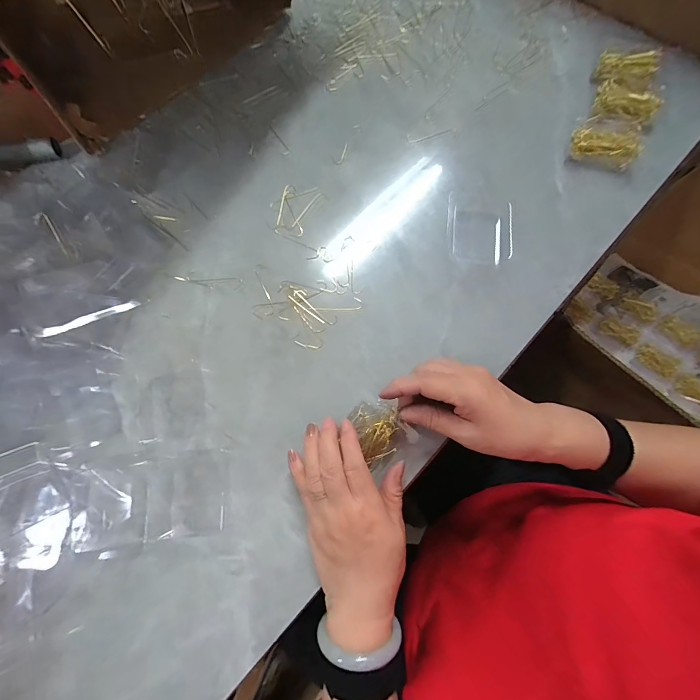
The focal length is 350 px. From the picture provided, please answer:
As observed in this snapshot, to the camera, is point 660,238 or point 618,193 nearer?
point 618,193

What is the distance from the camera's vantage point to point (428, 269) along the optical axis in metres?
0.39

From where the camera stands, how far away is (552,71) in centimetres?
47.7

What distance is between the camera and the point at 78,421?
360 millimetres

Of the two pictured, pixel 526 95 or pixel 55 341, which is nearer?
pixel 55 341

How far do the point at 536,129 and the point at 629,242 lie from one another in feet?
1.57

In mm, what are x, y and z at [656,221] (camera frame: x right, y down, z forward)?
(560, -234, 641)

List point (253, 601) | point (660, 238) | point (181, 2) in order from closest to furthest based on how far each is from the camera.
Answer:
point (253, 601)
point (181, 2)
point (660, 238)

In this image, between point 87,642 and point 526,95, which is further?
point 526,95

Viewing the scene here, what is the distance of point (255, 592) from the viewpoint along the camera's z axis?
0.31 meters

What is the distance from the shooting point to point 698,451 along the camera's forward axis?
290 millimetres

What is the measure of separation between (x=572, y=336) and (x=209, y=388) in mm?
447

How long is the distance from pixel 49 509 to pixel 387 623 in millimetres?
323

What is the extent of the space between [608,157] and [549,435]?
355mm

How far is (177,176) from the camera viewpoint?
44.3 centimetres

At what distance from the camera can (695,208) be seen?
53.9cm

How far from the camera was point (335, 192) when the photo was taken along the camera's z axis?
1.395 ft

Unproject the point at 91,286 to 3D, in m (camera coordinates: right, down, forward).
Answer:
(-0.282, -0.069, 0.384)

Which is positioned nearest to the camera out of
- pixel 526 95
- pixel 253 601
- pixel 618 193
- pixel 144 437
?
pixel 253 601

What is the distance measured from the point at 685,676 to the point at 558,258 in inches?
13.64

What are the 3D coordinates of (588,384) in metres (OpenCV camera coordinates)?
(0.334, 0.048, 0.493)

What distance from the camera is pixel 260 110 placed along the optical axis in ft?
1.55

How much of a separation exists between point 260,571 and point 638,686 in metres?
0.26
